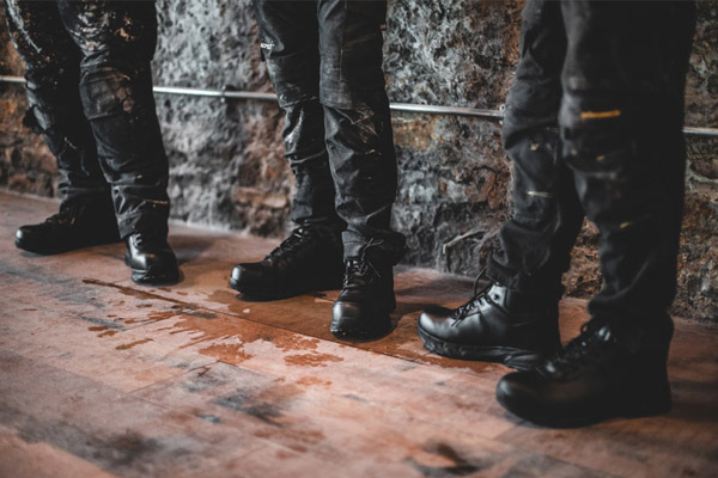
How far does the black leather boot at x=592, y=380 extend at its longest? A rough figure will do. Reply in plain English.
About 0.3 meters.
